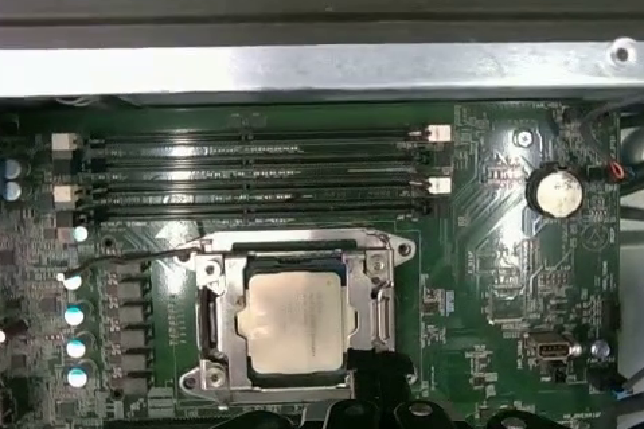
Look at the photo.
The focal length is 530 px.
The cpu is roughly 1.8 in across.
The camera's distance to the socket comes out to 9.0 in.
